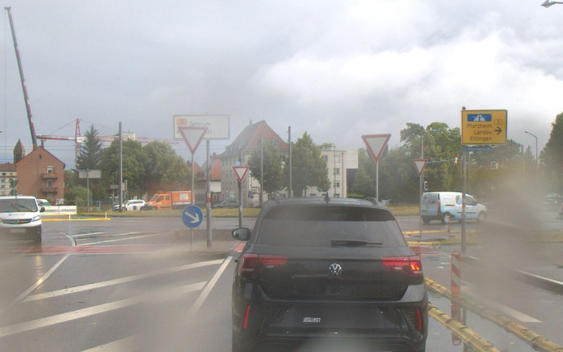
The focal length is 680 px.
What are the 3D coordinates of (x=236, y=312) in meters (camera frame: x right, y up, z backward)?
(-0.37, -1.08, -5.62)

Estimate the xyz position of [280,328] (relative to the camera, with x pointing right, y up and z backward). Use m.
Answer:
(-0.01, -1.20, -5.56)

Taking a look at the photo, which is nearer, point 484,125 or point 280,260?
point 280,260

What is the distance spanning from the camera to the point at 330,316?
558 cm

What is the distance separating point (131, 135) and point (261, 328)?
17031mm

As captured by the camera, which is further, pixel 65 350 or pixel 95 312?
pixel 95 312

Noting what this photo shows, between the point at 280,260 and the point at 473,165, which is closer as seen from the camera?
the point at 280,260

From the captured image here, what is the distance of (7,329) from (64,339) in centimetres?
144

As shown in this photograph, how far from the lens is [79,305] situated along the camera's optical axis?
10138 mm

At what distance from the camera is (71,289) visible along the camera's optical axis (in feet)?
40.4

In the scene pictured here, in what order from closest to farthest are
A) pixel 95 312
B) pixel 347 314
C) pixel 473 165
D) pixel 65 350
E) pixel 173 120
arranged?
pixel 347 314, pixel 65 350, pixel 95 312, pixel 473 165, pixel 173 120

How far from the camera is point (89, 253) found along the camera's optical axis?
2091 cm

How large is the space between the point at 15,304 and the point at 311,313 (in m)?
6.66

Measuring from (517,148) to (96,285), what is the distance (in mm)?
14800

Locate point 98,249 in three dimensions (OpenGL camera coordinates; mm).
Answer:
(-6183, -2373, -22957)

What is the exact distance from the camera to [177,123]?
2217 cm

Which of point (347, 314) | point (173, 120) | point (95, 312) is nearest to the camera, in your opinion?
point (347, 314)

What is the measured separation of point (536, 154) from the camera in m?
21.9

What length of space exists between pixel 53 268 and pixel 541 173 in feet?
49.5

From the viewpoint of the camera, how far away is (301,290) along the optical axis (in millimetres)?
5653

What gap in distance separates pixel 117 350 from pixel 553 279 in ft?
29.4

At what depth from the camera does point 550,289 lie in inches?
487

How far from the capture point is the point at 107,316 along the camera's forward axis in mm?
9021
